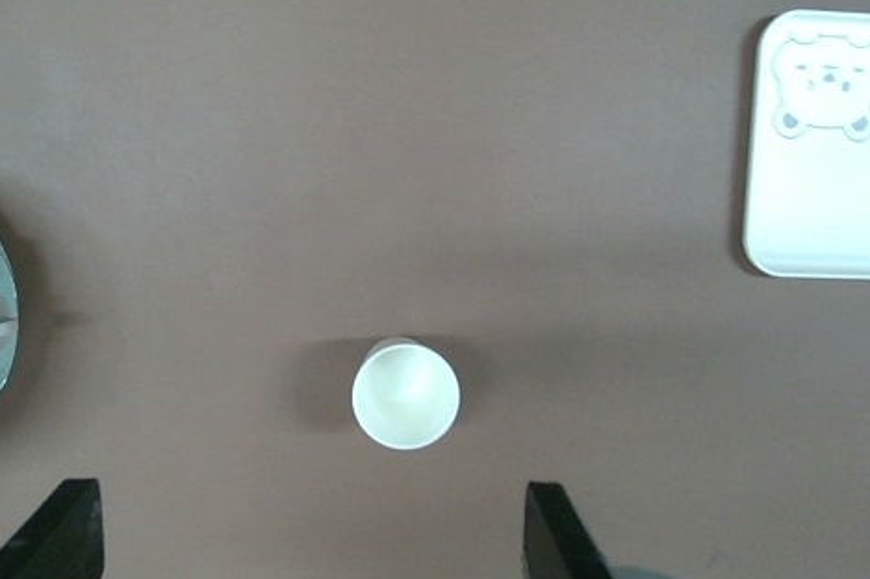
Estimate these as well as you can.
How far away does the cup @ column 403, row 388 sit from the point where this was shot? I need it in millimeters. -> Around 537 millimeters.
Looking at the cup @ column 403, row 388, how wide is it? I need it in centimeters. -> About 7.6 centimeters.
